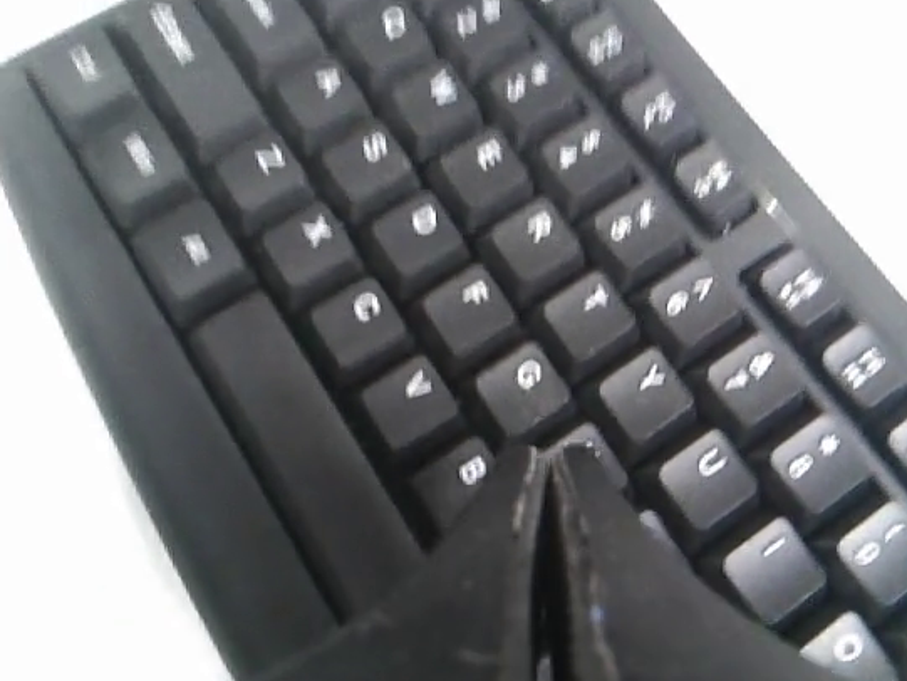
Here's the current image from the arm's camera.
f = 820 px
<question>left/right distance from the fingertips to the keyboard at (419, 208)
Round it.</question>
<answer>Roughly 1 inch left.</answer>
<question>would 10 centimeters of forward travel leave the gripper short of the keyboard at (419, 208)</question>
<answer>No.</answer>
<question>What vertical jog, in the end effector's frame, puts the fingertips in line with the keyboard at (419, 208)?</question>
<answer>Go 3.6 centimeters up.</answer>
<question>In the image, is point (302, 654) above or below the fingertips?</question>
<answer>Point (302, 654) appears below the fingertips in the image.</answer>
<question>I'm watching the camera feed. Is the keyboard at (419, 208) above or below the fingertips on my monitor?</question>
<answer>In the picture, the keyboard at (419, 208) is above the fingertips.</answer>
